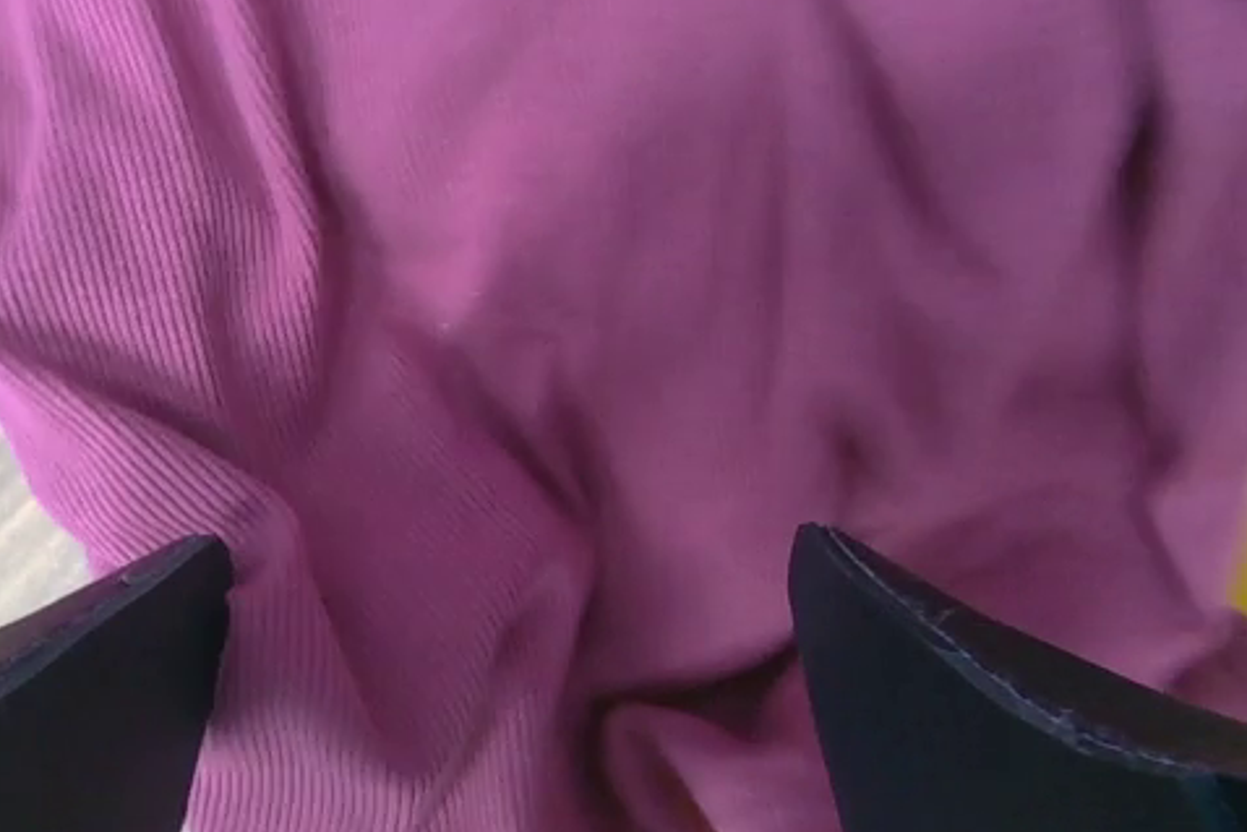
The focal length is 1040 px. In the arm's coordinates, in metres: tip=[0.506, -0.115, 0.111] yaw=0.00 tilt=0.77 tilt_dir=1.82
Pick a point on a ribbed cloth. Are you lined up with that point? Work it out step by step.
Ribbed cloth: pixel (499, 207)
Spot straight below the gripper: (529, 535)
Gap right in the picture ≈ -0.005 m
Gap up in the picture ≈ 0.050 m
Picture right, in the arm's axes = (cos(yaw), sin(yaw)) = (cos(0.00), sin(0.00)) = (1.000, 0.000)
Picture up, in the arm's axes = (-sin(yaw), cos(yaw)) = (0.000, 1.000)
Move = gap right × picture right + gap up × picture up = -0.005 × (1.000, 0.000) + 0.050 × (0.000, 1.000) = (-0.005, 0.050) m
Target = tip + move = (0.506, -0.115) + (-0.005, 0.050) = (0.501, -0.065) m
Distance to move = √((-0.005)² + 0.050²) = 0.050 m
Lined up (within 0.02 m)? 0.050 ≥ 0.02, so no
